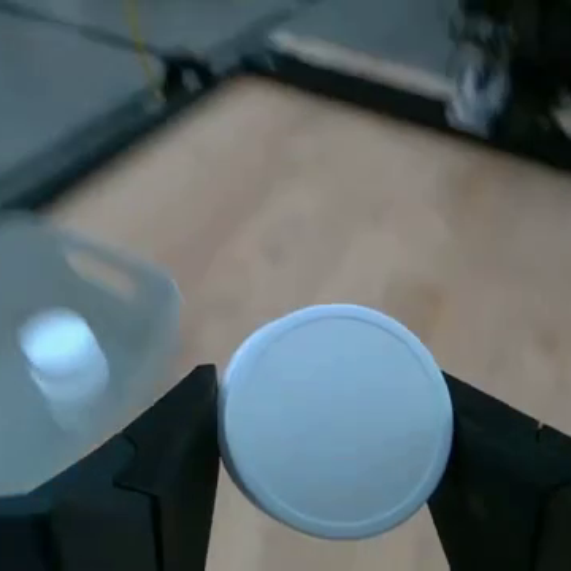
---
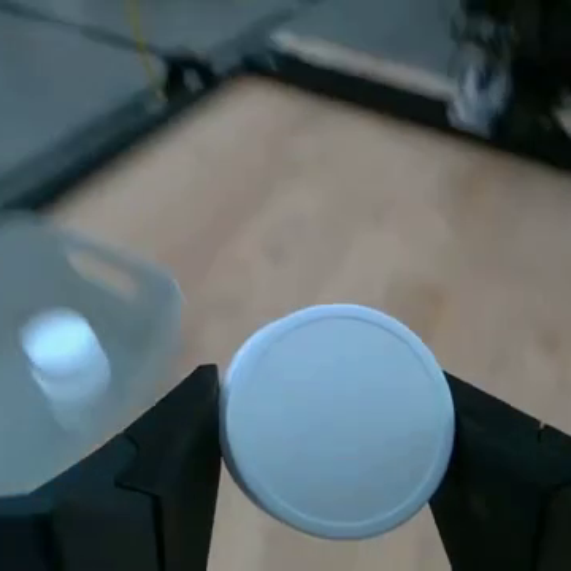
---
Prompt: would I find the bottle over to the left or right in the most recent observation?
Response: left

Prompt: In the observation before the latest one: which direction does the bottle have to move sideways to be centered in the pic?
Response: right

